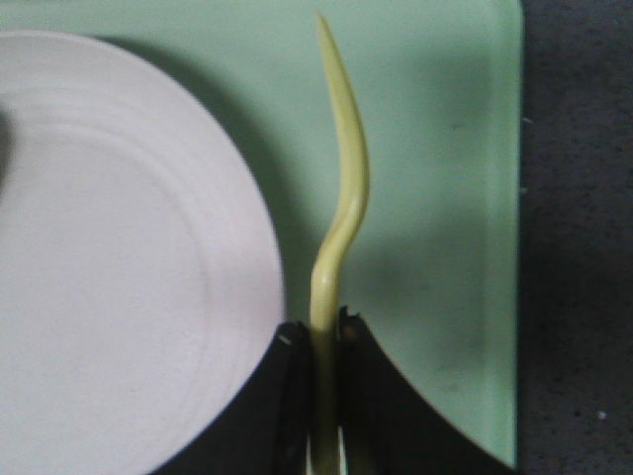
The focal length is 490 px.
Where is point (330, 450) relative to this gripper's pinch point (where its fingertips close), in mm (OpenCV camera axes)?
(1, 14, -16)

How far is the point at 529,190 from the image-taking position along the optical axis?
0.19 m

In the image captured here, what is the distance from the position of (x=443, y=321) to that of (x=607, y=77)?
11.4cm

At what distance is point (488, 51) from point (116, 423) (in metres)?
0.22

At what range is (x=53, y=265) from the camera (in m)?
0.21

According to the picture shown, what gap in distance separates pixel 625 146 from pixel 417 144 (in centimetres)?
7.8

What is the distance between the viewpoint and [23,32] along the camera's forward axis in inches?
7.55

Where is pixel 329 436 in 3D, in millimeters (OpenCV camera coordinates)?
(3, 43, 100)

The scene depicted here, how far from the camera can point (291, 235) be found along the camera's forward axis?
0.20m

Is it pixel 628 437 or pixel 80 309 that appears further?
pixel 80 309

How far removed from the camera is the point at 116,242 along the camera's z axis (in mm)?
211

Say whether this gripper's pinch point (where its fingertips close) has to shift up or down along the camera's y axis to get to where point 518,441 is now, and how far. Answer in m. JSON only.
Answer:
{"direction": "down", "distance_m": 0.051}

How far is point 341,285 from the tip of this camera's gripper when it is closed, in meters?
0.08

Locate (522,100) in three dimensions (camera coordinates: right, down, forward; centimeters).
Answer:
(8.3, -5.0, 19.5)

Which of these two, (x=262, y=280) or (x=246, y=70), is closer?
(x=262, y=280)

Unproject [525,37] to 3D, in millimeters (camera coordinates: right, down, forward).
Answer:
(85, -75, 196)

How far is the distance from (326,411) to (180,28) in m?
0.18

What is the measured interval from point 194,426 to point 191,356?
0.092 ft

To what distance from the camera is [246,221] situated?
18.6 cm

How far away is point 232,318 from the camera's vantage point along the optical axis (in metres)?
0.20

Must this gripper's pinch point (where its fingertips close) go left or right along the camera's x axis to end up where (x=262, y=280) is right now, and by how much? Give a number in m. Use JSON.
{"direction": "left", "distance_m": 0.022}

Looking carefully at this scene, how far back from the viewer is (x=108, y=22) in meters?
0.22

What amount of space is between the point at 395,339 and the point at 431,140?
81 mm

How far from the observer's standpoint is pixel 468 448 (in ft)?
0.21
